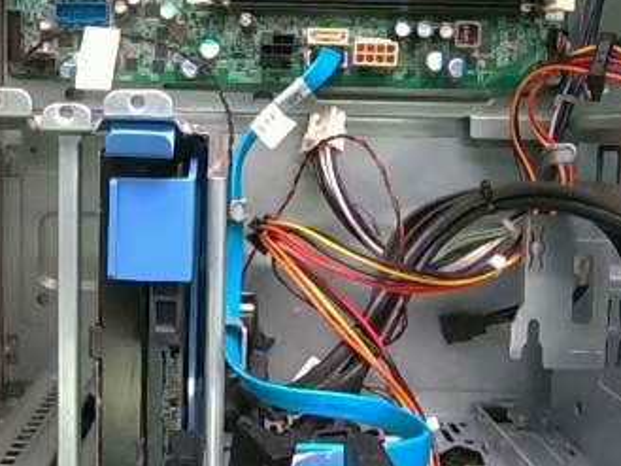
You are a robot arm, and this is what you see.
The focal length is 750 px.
| farthest of the spot at x=374, y=121 and the spot at x=208, y=316 | spot at x=374, y=121 |
| distant one of the spot at x=70, y=427, the spot at x=491, y=140 | spot at x=491, y=140 |
| 3D dist the spot at x=70, y=427 to the spot at x=612, y=402 (cm) | 20.6 |
| more distant: the spot at x=153, y=366 or the spot at x=495, y=27 | spot at x=495, y=27 |
| measured depth of the spot at x=612, y=402 (cm) | 30.1 |
| line length the spot at x=374, y=121 to the spot at x=208, y=316 (cm) | 16.8 |
